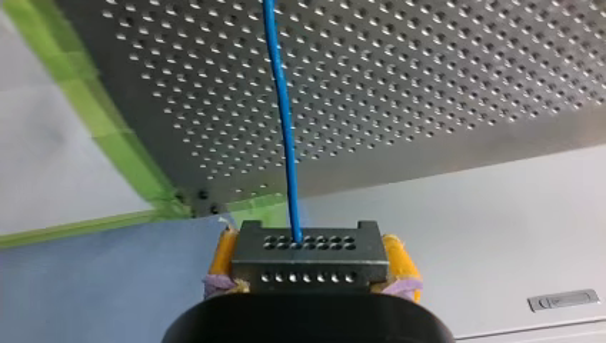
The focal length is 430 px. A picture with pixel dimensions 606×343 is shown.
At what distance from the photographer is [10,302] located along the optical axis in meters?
0.66

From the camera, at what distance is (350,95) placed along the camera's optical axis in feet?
1.33

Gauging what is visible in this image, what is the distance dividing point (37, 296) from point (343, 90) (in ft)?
1.91

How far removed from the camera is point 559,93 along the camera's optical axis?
0.41m

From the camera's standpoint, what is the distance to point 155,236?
65.4 cm

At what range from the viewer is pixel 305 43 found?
0.36m

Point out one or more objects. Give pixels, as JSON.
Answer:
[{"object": "dark connector", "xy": [308, 265]}, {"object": "blue cable", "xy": [283, 113]}]

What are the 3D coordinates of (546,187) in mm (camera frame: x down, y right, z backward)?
(9, 478, -854)

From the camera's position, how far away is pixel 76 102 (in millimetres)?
396

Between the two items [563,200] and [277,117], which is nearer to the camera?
[277,117]

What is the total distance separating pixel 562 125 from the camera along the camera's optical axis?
43.2 cm

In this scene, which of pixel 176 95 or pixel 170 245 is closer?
pixel 176 95

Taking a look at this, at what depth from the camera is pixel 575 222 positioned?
82.3 centimetres

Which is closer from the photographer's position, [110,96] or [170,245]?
[110,96]

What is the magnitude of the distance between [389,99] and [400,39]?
0.06 m

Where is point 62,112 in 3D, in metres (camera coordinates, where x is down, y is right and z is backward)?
(-0.067, -0.228, -0.406)

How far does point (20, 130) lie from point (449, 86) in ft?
1.36

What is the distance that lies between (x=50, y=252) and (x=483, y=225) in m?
0.75
